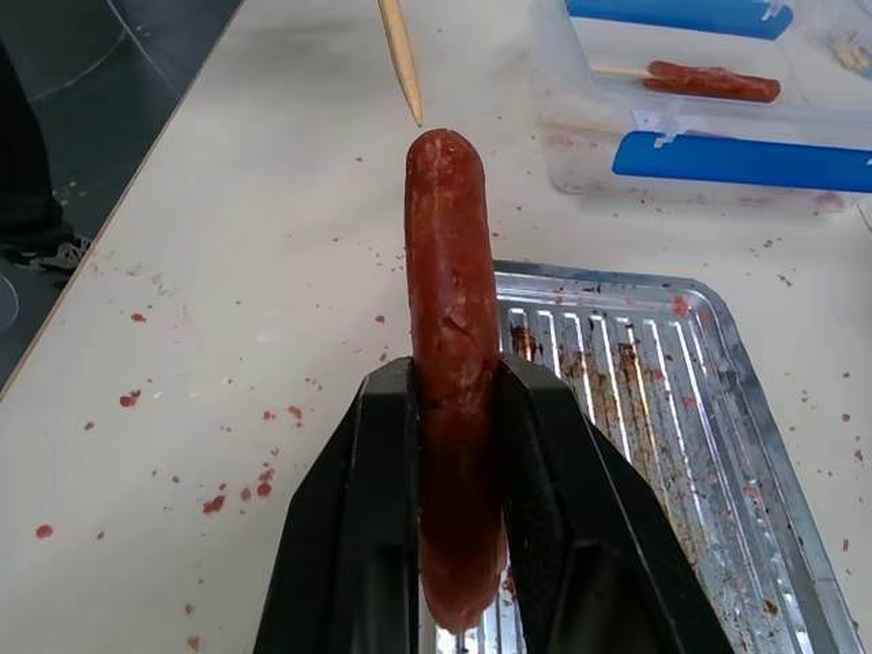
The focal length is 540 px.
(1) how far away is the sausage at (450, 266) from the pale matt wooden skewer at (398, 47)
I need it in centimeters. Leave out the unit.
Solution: 9.2
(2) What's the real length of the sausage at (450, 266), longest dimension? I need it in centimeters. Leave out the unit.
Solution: 9.2
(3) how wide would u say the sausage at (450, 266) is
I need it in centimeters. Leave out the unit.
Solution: 1.2
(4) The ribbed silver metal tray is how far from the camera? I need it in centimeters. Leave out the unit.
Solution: 23.4
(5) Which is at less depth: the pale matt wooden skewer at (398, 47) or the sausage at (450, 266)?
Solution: sausage
